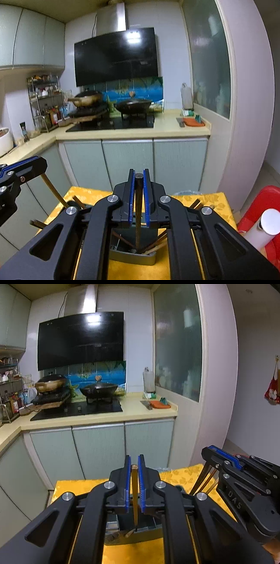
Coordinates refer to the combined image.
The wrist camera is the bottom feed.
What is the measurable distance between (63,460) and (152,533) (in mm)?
911

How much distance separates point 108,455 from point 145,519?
76.7 cm

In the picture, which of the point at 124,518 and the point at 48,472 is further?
the point at 48,472

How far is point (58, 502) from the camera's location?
5.5cm

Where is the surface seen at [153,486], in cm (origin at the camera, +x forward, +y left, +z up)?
(8.0, -0.9, -4.1)

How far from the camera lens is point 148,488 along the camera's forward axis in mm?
80

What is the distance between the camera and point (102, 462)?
3.223 feet

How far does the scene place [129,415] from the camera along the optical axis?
2.907 feet

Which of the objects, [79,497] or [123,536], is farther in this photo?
[123,536]

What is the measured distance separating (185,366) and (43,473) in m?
1.44

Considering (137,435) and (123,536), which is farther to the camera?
(137,435)

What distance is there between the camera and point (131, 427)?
3.052 feet

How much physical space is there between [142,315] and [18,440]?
64.73 inches

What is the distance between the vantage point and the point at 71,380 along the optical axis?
117.9 centimetres

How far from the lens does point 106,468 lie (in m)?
1.01

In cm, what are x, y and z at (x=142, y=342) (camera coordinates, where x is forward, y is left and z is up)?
(120.9, -4.0, 86.4)

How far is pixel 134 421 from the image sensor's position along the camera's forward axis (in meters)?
0.92
